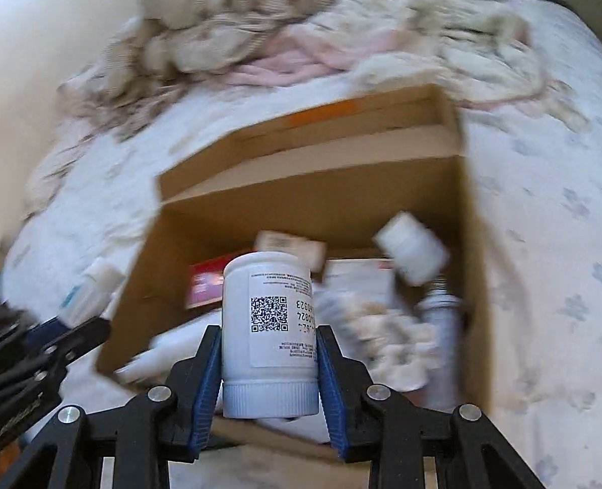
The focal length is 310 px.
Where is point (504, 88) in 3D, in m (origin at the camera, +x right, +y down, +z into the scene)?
(0.278, -0.210, 0.314)

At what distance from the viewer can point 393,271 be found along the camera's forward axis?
227mm

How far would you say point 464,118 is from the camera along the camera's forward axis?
31.1 cm

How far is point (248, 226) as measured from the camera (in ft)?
0.984

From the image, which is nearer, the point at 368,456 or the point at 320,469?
the point at 368,456

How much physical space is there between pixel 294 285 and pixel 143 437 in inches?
2.89

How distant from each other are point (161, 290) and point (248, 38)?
0.611 metres

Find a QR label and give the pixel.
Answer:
(268,335)

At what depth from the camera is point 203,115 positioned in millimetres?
637

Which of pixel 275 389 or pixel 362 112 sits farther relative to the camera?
pixel 362 112

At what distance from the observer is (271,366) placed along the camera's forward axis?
9.8cm

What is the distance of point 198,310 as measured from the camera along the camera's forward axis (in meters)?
0.293

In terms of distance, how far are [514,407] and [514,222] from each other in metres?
0.154

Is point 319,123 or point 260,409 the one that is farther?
point 319,123

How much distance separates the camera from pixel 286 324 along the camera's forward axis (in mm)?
106

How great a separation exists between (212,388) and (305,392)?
32 millimetres

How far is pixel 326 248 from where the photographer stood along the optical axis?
287 mm

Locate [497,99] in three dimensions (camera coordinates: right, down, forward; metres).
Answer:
(0.255, -0.186, 0.308)
